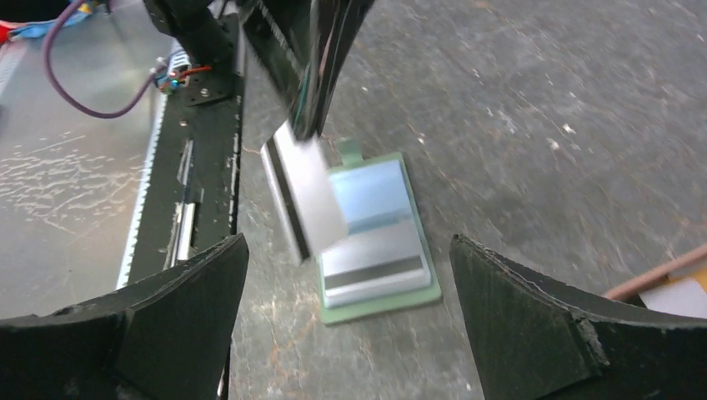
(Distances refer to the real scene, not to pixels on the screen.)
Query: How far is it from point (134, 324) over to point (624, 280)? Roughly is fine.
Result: 0.33 m.
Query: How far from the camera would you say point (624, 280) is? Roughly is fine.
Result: 0.28 m.
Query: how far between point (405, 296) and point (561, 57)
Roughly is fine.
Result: 0.32 m.
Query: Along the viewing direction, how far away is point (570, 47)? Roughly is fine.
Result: 0.41 m.
